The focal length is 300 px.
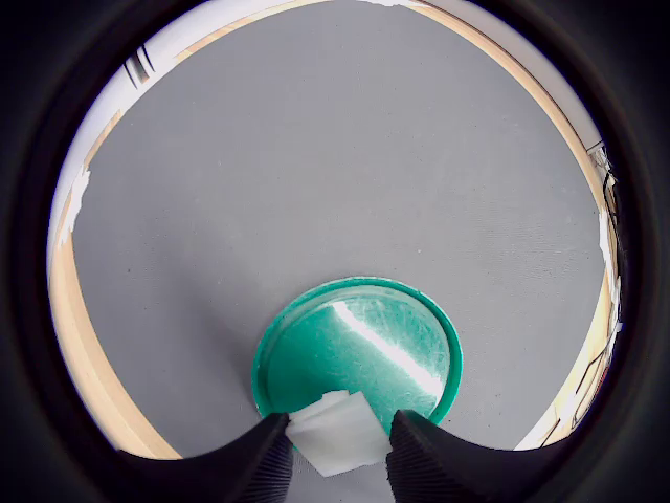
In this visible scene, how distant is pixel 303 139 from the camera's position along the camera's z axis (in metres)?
0.122

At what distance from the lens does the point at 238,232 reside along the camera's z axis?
115 millimetres

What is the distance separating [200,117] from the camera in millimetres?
121

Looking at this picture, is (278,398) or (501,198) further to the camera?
(501,198)

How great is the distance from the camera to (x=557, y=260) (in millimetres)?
125

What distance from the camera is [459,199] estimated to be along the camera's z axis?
0.123 meters

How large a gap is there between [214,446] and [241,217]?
11.7cm

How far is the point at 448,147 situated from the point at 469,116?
0.112 feet

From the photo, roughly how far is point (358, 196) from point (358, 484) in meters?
0.145

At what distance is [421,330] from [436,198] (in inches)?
2.24

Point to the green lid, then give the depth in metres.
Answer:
[361,347], 0.110 metres

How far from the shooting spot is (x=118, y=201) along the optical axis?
11.3cm

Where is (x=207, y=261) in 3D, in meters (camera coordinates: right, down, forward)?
(-0.054, 0.001, 0.113)

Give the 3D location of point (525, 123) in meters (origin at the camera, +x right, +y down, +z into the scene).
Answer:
(0.136, -0.100, 0.137)

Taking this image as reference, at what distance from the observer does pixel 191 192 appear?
0.380 ft

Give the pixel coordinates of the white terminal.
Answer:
[337,432]

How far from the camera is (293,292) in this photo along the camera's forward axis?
0.372ft
